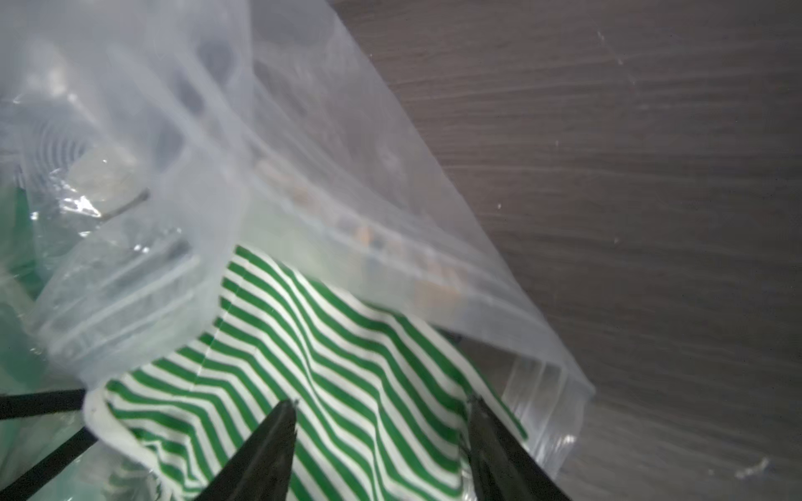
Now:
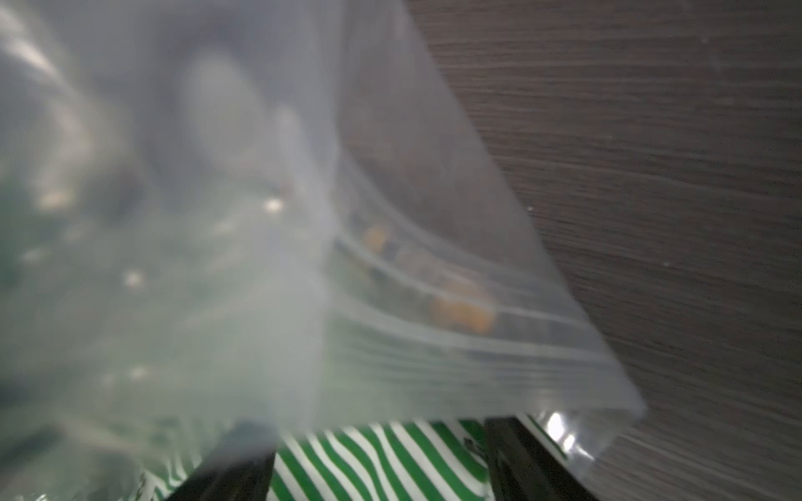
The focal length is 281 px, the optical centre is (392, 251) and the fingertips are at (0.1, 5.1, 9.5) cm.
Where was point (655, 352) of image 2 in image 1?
[617, 317]
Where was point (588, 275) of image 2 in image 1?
[552, 256]
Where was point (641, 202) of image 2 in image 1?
[589, 192]
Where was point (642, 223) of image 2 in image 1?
[592, 209]
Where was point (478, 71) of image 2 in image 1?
[446, 100]
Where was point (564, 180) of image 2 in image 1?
[525, 180]
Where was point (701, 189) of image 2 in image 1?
[635, 177]
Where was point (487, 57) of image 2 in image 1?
[452, 89]
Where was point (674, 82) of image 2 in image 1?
[602, 95]
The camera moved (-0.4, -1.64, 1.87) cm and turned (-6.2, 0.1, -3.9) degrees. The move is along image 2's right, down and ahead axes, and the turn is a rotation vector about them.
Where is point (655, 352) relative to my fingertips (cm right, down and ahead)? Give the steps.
Match in image 1: (617, 317)
Lens distortion: small
With the camera's turn undone = (617, 317) rotated by (6.2, -0.1, 3.9) degrees = (607, 300)
Disparity in y = 300 - 352 = -52 px
Pixels from centre = 300 - 251 = 49 px
Depth = (focal length * move down - pixels from centre * move ahead) / disparity = (281 * (-1.64) - 49 * 1.87) / (-52) = (-460.84 - 91.63) / (-52) = -552.47 / (-52) = 10.6 cm
Right of the camera ~ 9.9 cm
Down from the camera ~ 3.6 cm
From the fingertips = (right, down, depth) - fingertips = (9.9, 3.6, 10.6) - (0.1, 5.1, 9.5) = (9.8, -1.5, 1.1) cm
Would closing now pinch that exact spot? no
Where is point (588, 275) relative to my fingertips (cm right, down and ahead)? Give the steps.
Match in image 1: (552, 256)
Lens distortion: small
With the camera's turn undone = (552, 256) rotated by (6.2, -0.1, 3.9) degrees = (552, 236)
Disparity in y = 236 - 275 = -39 px
Pixels from centre = 236 - 251 = -15 px
Depth = (focal length * move down - pixels from centre * move ahead) / disparity = (281 * (-1.64) - (-15) * 1.87) / (-39) = (-460.84 - (-28.05)) / (-39) = -432.79 / (-39) = 11.1 cm
Right of the camera = (x - centre x) * depth / focal length = (588 - 392) * 11.1 / 281 = 7.7 cm
Down from the camera = (y - centre y) * depth / focal length = (275 - 251) * 11.1 / 281 = 0.9 cm
From the fingertips = (right, down, depth) - fingertips = (7.7, 0.9, 11.1) - (0.1, 5.1, 9.5) = (7.6, -4.2, 1.6) cm
Would closing now pinch that exact spot? no
